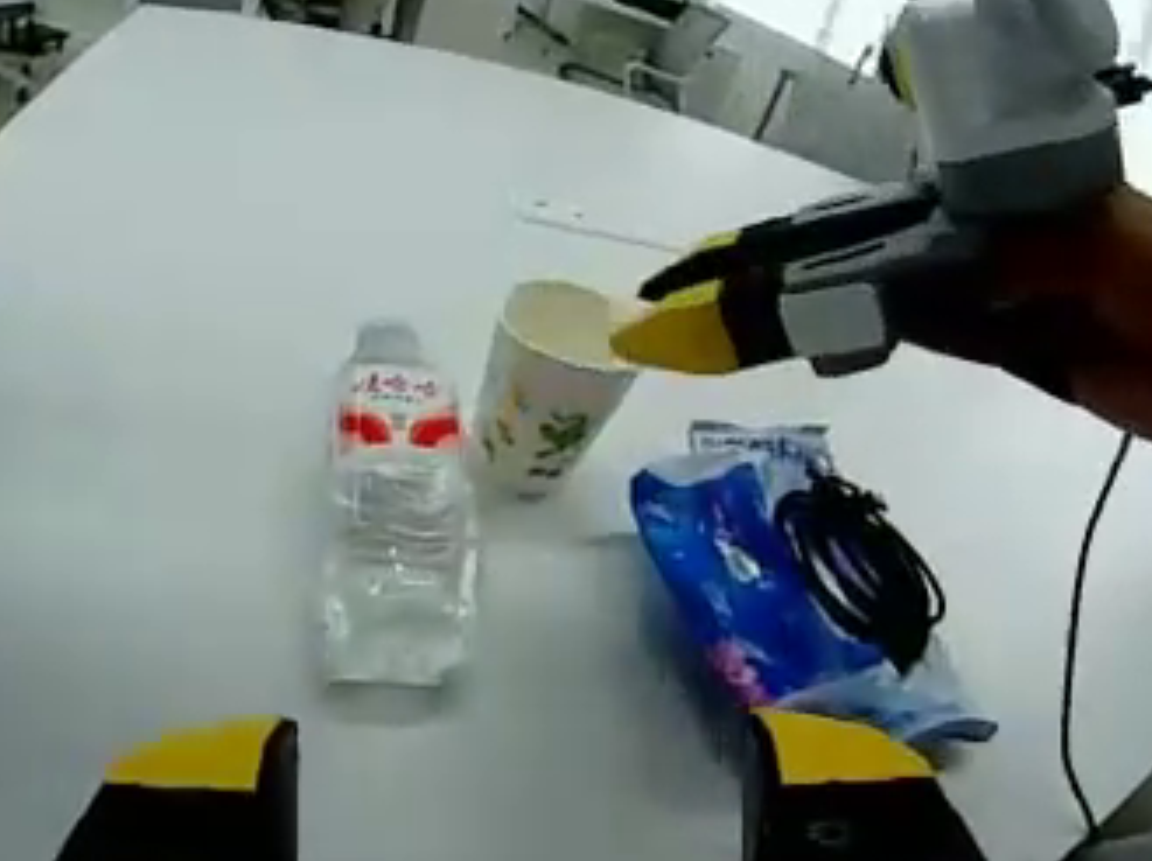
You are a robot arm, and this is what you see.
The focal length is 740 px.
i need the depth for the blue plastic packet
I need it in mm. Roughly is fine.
roughly 334 mm
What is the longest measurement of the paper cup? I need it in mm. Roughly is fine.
roughly 100 mm
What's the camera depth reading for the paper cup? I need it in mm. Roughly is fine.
roughly 295 mm
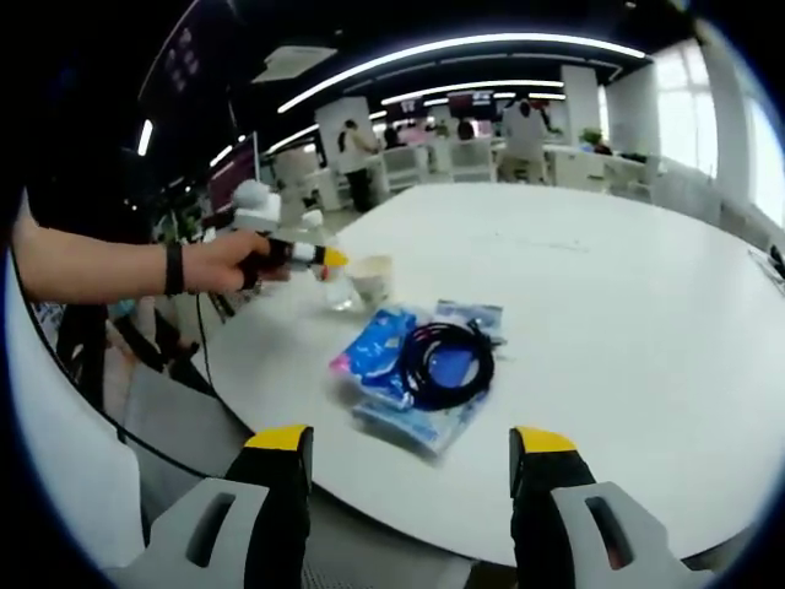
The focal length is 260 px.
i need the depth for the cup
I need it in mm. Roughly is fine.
roughly 370 mm
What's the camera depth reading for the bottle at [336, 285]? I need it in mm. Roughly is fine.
roughly 433 mm
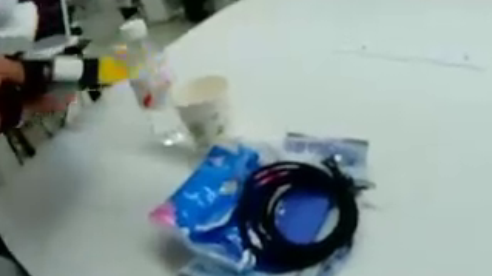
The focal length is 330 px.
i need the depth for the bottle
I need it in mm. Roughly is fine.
roughly 393 mm
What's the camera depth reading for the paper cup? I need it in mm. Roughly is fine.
roughly 385 mm
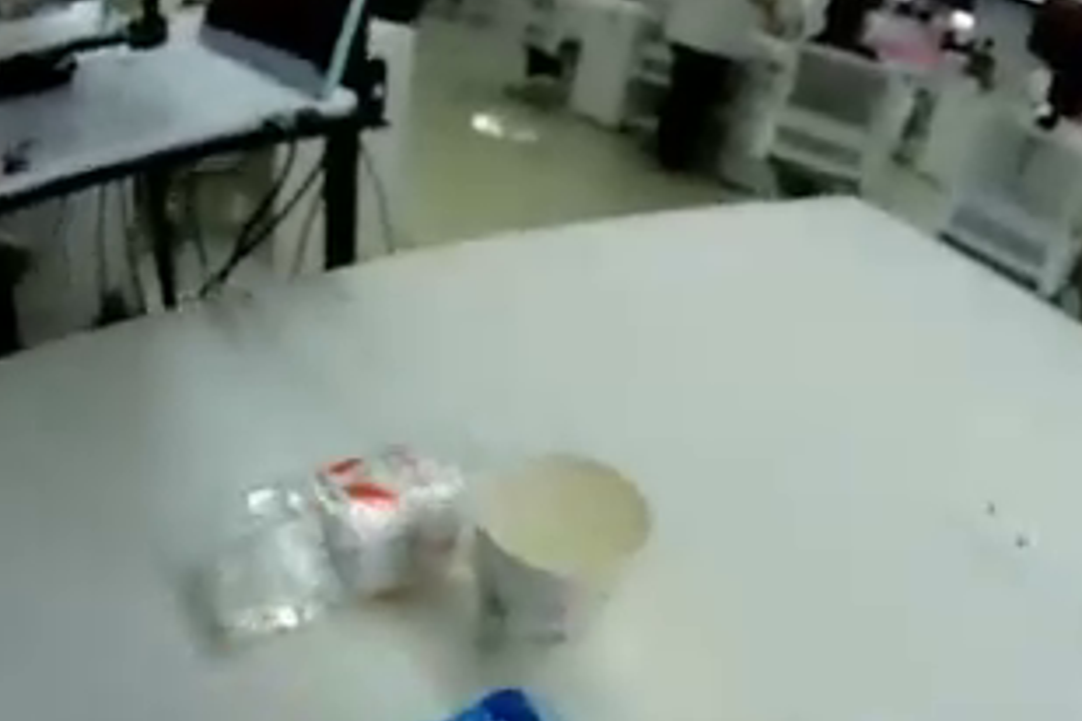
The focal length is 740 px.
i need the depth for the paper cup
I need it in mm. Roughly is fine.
roughly 282 mm
